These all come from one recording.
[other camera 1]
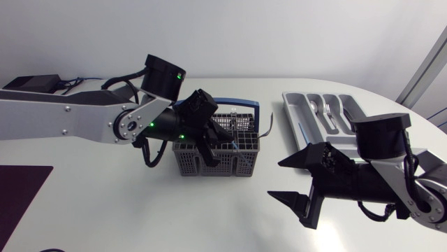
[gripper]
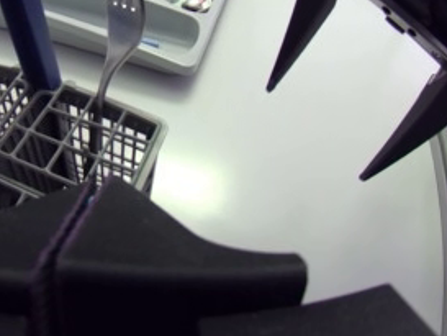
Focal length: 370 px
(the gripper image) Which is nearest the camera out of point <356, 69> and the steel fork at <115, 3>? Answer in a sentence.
The steel fork at <115, 3> is the nearer one.

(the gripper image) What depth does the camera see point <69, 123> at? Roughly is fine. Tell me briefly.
Looks like 7 inches.

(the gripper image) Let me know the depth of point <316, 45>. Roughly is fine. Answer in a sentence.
I'd say 18 inches.

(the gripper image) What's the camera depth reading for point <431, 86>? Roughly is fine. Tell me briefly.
About 7 inches from the camera.

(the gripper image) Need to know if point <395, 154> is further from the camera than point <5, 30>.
No

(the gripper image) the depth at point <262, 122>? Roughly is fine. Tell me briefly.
14 inches.

